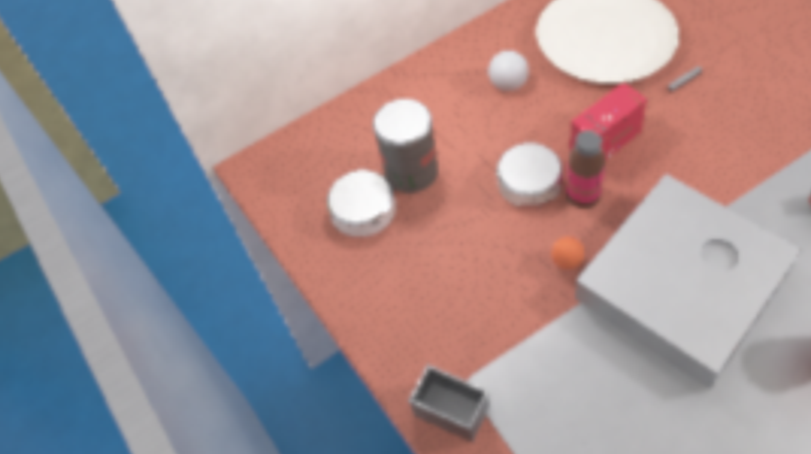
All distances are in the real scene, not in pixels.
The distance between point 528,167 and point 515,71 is 6.4 inches.
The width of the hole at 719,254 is 1.7 inches.
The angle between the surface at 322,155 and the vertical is 90 degrees.
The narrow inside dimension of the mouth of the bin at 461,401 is 1.5 inches.
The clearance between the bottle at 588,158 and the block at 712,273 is 2.2 inches.
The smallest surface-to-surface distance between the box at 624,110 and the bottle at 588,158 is 0.6 inches.
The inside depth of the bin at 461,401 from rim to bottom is 1.6 inches.
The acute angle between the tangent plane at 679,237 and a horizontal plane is 0 degrees.
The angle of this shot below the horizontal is 56 degrees.
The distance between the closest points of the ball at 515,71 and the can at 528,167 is 4.3 inches.
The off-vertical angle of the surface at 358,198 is 90 degrees.
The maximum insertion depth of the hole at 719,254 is 0.3 inches.
